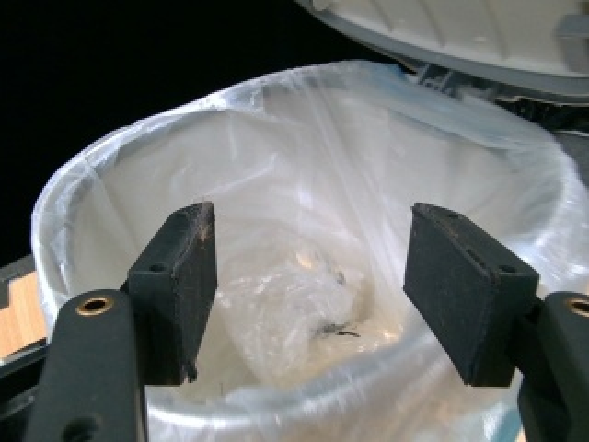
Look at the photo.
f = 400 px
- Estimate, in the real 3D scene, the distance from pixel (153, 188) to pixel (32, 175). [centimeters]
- About 109.3 centimeters apart.
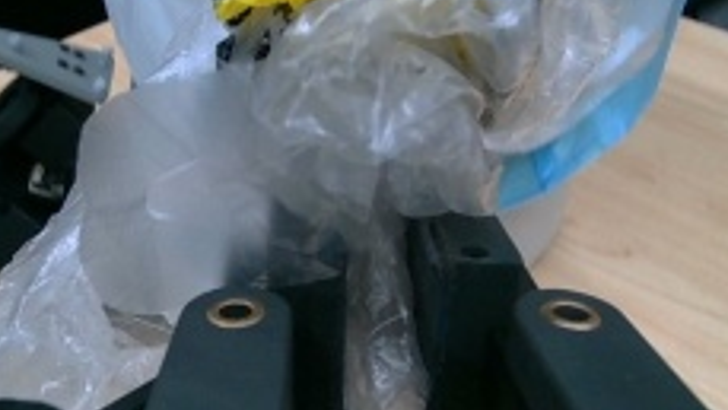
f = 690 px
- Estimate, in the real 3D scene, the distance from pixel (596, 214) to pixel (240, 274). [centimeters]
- About 32.2 centimeters apart.
